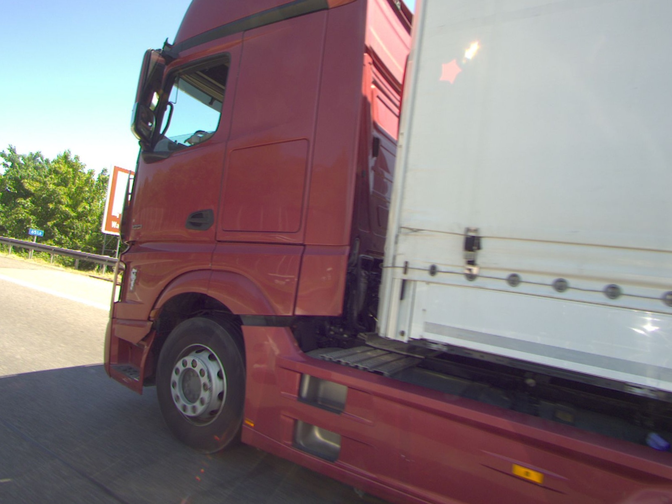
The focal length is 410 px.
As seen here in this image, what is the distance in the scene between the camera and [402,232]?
2.30 m

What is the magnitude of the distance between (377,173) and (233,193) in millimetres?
1165

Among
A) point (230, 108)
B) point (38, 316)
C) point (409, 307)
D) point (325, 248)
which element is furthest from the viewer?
point (38, 316)

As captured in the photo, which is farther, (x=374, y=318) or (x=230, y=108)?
(x=230, y=108)

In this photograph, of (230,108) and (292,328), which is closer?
(230,108)

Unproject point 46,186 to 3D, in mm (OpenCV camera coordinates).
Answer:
(-17913, -3915, 25410)

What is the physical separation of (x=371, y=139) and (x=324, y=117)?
0.37m

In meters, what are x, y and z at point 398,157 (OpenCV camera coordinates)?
(0.35, -0.51, 2.35)

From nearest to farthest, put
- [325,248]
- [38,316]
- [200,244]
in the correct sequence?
[325,248]
[200,244]
[38,316]

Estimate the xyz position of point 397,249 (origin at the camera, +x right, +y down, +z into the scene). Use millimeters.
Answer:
(340, -15, 2300)

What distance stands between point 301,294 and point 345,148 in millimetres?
900

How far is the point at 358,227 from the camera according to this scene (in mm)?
2431

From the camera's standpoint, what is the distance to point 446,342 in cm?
356

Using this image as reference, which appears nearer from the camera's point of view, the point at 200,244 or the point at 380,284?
the point at 380,284

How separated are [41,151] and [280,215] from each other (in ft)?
135

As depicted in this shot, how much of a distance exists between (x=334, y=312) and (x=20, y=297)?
29.0ft

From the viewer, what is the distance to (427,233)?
2236 millimetres

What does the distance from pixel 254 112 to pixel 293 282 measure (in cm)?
134

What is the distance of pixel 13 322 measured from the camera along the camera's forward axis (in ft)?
20.9

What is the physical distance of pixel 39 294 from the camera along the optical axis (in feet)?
31.0

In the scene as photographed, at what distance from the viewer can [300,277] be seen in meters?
2.62

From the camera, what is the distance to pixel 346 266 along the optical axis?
2.46 meters

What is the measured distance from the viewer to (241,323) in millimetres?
2819
